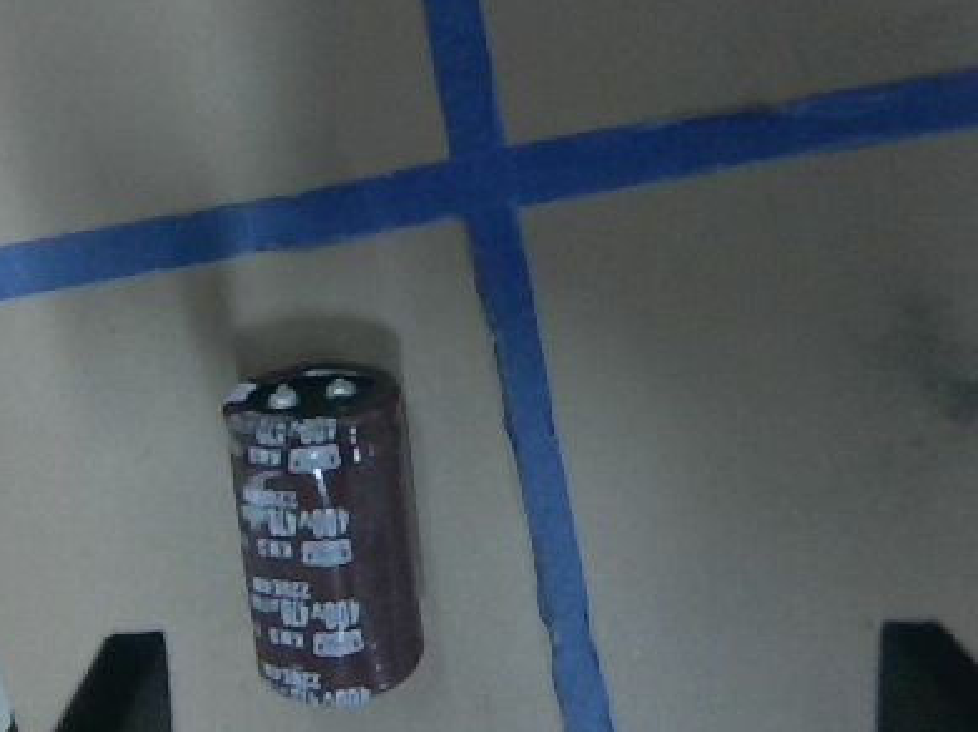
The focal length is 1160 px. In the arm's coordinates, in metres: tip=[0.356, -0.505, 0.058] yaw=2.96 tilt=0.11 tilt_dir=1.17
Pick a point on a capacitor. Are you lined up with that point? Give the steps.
Capacitor: pixel (324, 530)
Where the gripper would land: (497, 483)
Offset right in the picture ≈ -0.028 m
Offset up in the picture ≈ 0.005 m (as if seen from straight overhead; perspective puts the point's pixel below the landing spot)
Picture right, in the arm's axes = (cos(yaw), sin(yaw)) = (cos(2.96), sin(2.96)) = (-0.984, 0.181)
Picture up, in the arm's axes = (-sin(yaw), cos(yaw)) = (-0.181, -0.984)
Move = offset right × picture right + offset up × picture up = -0.028 × (-0.984, 0.181) + 0.005 × (-0.181, -0.984) = (0.027, -0.010) m
Goal = tip + move = (0.356, -0.505) + (0.027, -0.010) = (0.383, -0.515) m
Distance to move = √(0.027² + (-0.010)²) = 0.029 m
Lined up (within 0.02 m)? 0.029 ≥ 0.02, so no
